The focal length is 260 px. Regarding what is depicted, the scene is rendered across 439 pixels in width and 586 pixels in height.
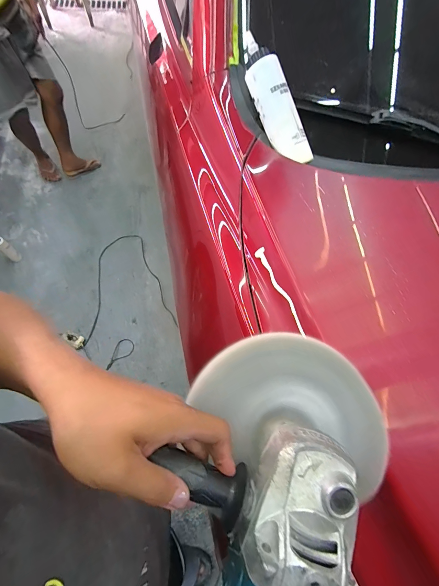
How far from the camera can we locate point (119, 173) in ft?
6.001

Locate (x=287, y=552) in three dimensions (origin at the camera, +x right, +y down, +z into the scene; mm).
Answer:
(49, 187, 190)

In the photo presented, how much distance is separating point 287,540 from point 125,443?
0.141 m

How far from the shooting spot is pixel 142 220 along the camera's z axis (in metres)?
1.668

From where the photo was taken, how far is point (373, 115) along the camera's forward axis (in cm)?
46.0

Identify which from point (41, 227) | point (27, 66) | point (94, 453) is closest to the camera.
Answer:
point (94, 453)

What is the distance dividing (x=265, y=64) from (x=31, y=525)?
23.31 inches

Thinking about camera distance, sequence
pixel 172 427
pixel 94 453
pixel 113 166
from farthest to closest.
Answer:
1. pixel 113 166
2. pixel 172 427
3. pixel 94 453

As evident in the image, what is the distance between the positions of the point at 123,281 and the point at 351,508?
4.801 ft

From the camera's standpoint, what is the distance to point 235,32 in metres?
0.464

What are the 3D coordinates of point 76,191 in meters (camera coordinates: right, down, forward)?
(-0.924, -0.655, 1.700)

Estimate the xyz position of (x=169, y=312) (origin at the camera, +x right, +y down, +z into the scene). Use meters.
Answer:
(-0.273, 0.107, 1.431)

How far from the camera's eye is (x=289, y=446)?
225 mm

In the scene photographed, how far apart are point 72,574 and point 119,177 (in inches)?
78.53

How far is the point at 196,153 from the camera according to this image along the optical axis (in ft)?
1.963

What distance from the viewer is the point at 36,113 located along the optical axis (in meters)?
1.519

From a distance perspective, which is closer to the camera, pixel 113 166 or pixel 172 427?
pixel 172 427

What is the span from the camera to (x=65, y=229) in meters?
1.580

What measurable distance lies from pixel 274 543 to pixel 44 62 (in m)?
1.946

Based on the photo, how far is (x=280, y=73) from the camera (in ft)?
1.315

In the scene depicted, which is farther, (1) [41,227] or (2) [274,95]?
(1) [41,227]

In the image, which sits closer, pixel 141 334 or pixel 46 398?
pixel 46 398

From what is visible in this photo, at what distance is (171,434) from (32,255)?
1770 millimetres
